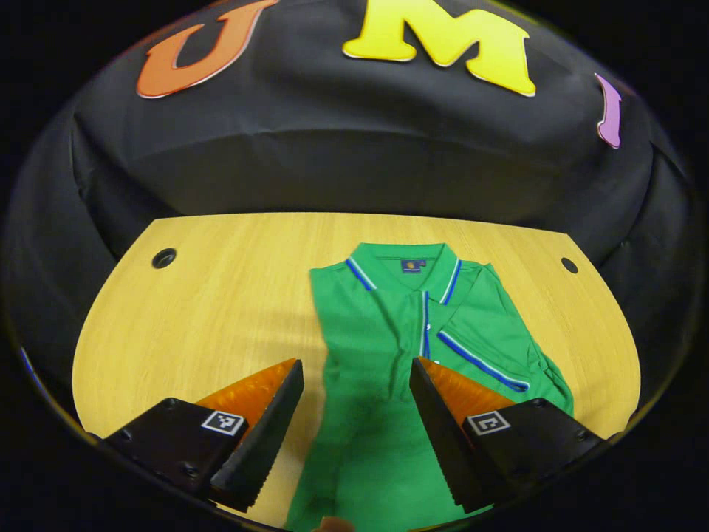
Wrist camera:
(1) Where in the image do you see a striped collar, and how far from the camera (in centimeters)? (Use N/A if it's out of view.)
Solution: <367, 266>, 32.7 cm
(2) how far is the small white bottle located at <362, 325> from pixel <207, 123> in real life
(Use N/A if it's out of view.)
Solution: N/A
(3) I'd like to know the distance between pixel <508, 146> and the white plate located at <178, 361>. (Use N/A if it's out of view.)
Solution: N/A
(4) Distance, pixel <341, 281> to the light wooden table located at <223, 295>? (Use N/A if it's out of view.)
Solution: 16.4 cm
